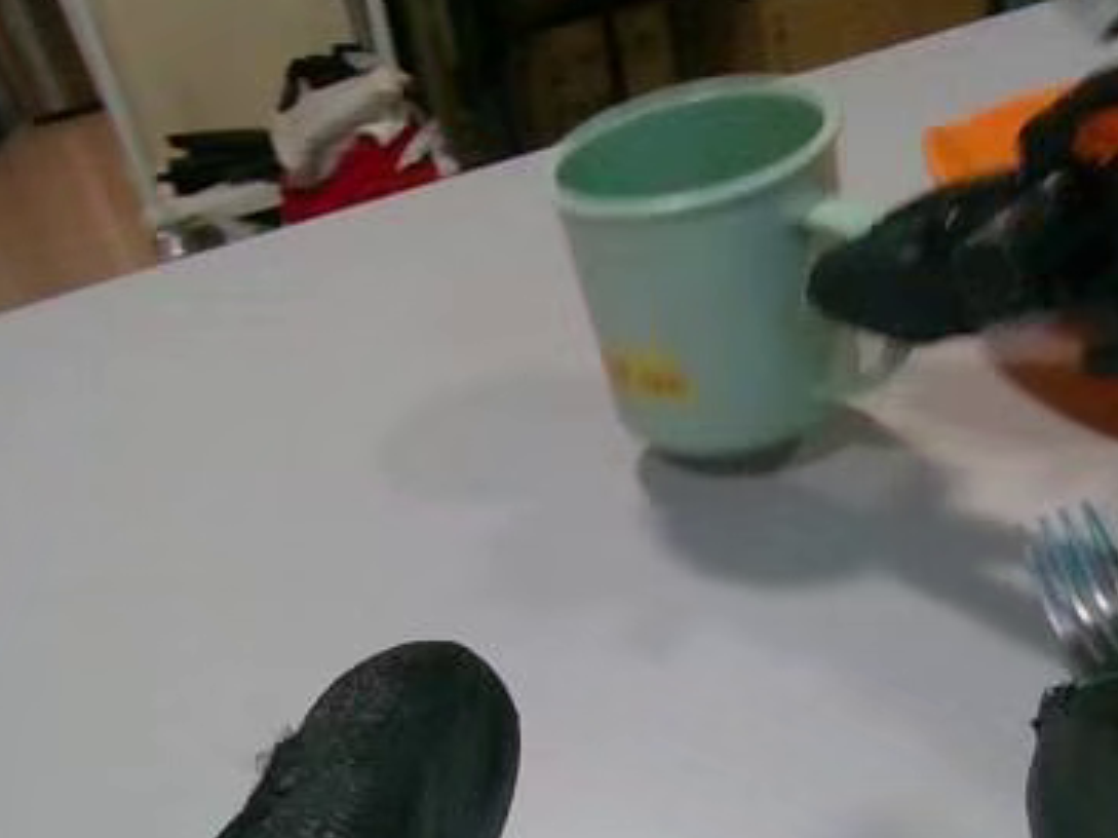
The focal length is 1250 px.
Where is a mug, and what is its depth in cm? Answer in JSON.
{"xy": [712, 266], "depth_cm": 33.2}
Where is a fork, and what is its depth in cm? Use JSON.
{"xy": [1091, 580], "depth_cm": 30.6}
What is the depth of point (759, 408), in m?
0.360
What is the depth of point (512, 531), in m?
0.377
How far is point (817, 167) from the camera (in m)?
0.329
